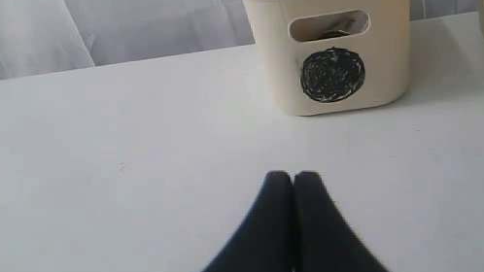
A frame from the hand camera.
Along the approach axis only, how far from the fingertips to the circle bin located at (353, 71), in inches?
Approx. 14.0 inches.
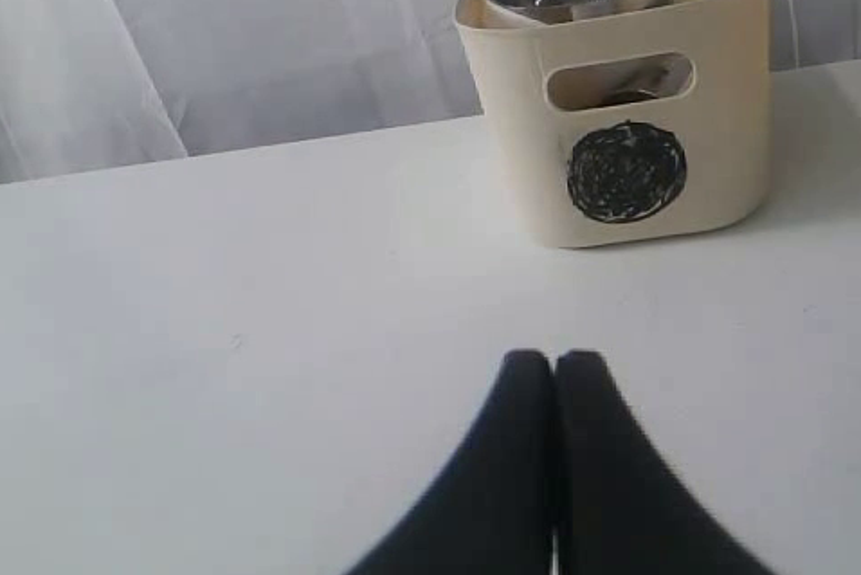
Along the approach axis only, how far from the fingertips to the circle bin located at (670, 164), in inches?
Approx. 14.0 inches.
